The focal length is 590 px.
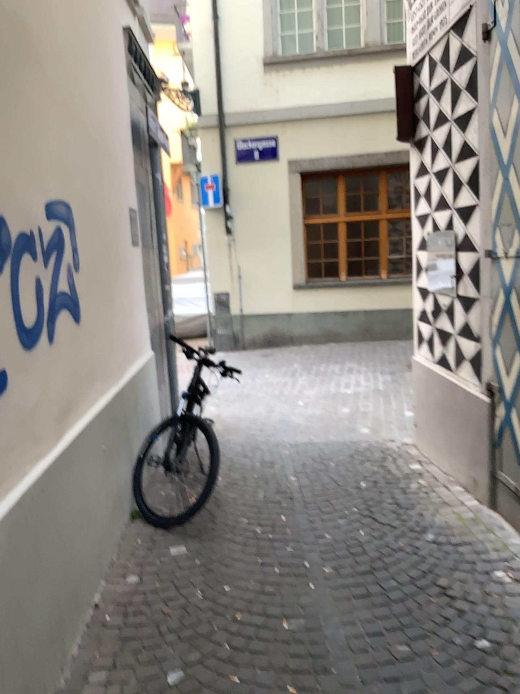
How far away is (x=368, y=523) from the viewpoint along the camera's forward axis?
3416 mm

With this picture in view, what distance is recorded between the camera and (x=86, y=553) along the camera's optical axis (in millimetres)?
2586

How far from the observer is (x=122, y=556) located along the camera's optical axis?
3049 mm

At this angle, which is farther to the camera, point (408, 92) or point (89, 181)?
point (408, 92)

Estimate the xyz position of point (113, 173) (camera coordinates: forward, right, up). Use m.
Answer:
(3.73, -0.94, 1.09)

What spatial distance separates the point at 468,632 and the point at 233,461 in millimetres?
2475

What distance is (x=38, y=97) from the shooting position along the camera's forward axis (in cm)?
236

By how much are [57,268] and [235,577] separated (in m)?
1.68

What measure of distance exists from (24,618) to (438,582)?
1.82 meters

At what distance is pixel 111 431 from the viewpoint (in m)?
3.19

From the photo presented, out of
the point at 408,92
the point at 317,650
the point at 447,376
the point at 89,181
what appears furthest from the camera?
the point at 408,92

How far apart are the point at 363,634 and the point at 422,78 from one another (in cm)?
344

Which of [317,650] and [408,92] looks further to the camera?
[408,92]

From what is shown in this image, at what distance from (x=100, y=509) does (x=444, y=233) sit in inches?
105

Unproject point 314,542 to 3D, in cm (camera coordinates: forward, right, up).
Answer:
(323, 29, -109)

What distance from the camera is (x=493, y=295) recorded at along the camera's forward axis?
3.14 metres

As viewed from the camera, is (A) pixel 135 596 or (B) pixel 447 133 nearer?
(A) pixel 135 596

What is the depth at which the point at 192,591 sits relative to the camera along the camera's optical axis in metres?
2.73

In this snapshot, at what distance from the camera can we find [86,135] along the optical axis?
318 centimetres

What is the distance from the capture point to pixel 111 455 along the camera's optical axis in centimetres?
315

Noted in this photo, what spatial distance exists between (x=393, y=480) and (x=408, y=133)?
8.30ft

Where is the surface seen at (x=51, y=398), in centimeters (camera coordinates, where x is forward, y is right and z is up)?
(231, -83, -21)

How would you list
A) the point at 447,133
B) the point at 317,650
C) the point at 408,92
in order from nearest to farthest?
the point at 317,650, the point at 447,133, the point at 408,92
